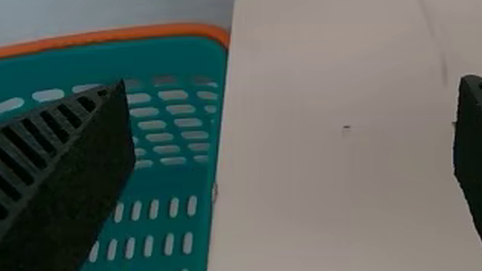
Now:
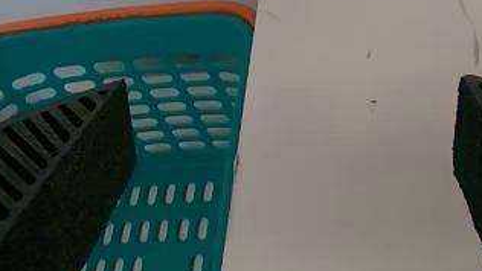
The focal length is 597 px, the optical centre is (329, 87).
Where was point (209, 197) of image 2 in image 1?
[193, 211]
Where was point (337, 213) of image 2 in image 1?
[313, 236]
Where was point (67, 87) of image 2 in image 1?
hidden
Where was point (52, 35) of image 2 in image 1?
[29, 61]
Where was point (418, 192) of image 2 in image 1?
[390, 213]
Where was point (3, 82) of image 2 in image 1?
out of view
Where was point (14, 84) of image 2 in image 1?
out of view
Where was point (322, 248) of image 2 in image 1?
out of view
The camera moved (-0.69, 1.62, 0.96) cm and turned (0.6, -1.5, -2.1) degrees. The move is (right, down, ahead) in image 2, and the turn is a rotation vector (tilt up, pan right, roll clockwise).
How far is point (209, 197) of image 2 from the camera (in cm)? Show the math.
Same point in image 1: (193, 211)
Lens distortion: small
Corrected for the turn = (193, 211) rotated by (-0.6, 1.5, 2.1) degrees = (205, 212)
Shift in y = 212 − 197 = 15 px
Pixels from centre = 212 − 87 = 125 px
Depth = (focal length × move down − pixels from centre × move ahead) ÷ shift = (597 × 1.62 − 125 × 0.96) ÷ 15 = (967.14 − 120) ÷ 15 = 847.14 ÷ 15 = 56.5 cm
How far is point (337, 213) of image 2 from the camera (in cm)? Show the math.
Same point in image 1: (313, 236)
Lens distortion: small
Corrected for the turn = (313, 236) rotated by (-0.6, 1.5, 2.1) degrees = (323, 242)
Shift in y = 242 − 213 = 29 px
Pixels from centre = 242 − 87 = 155 px
Depth = (focal length × move down − pixels from centre × move ahead) ÷ shift = (597 × 1.62 − 155 × 0.96) ÷ 29 = (967.14 − 148.8) ÷ 29 = 818.34 ÷ 29 = 28.2 cm
